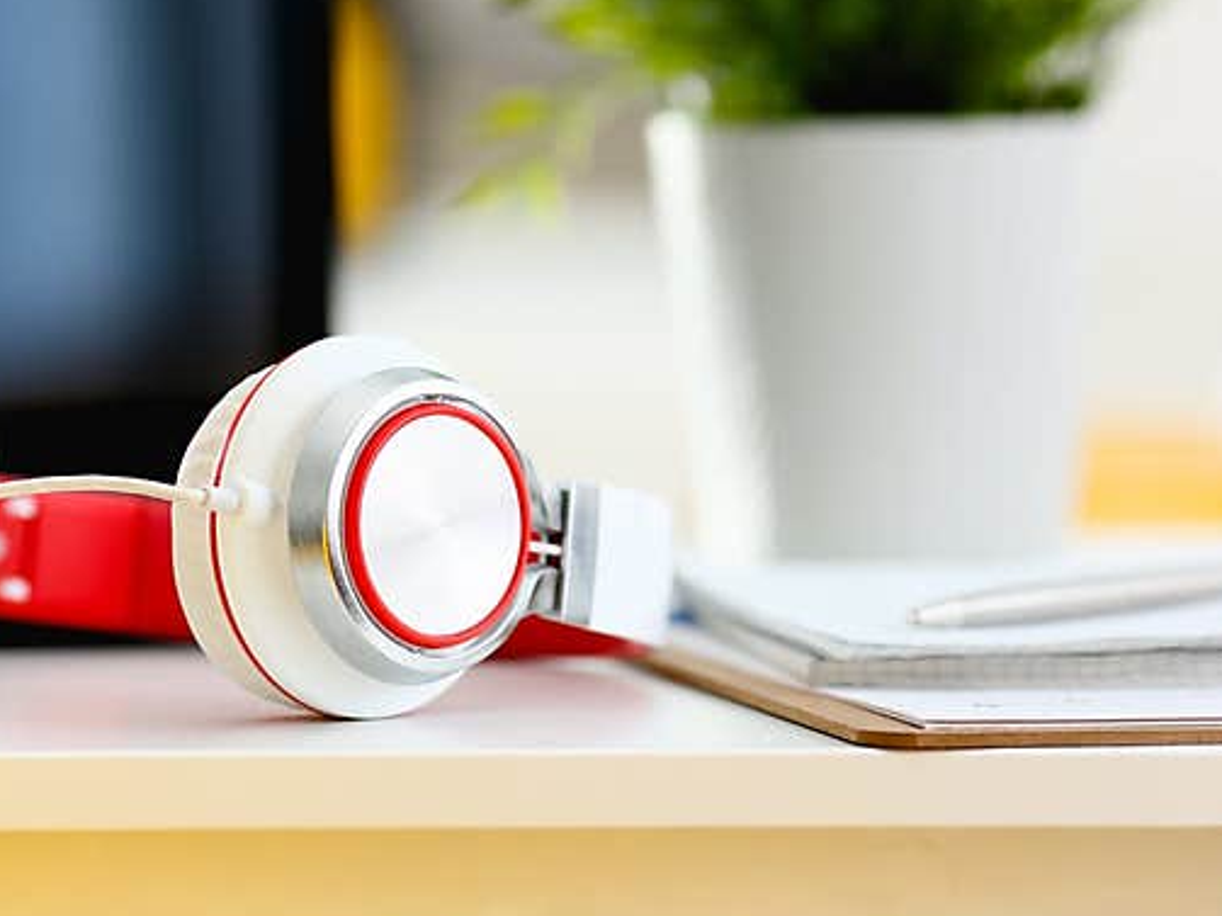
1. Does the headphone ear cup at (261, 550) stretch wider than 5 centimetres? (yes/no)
Yes.
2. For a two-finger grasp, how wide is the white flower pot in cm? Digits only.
11.9
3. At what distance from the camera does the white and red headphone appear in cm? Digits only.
70.4
